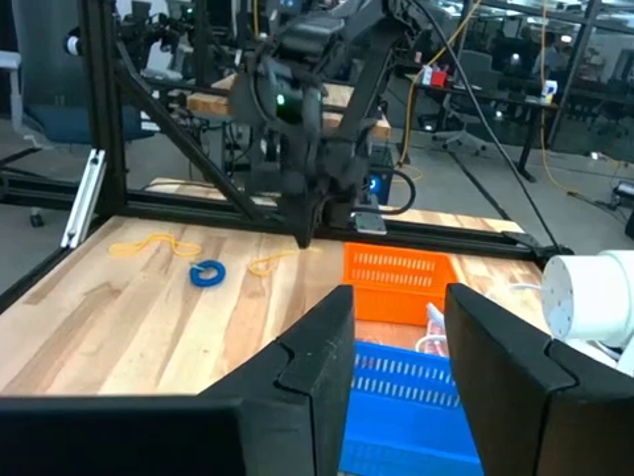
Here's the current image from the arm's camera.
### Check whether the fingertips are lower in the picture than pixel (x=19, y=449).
No.

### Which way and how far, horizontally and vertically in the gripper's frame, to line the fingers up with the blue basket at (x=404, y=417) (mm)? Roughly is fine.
Right 23 mm, down 253 mm.

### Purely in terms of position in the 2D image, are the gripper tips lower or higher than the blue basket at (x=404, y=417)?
Higher.

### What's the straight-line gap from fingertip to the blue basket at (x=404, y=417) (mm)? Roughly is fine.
345 mm.

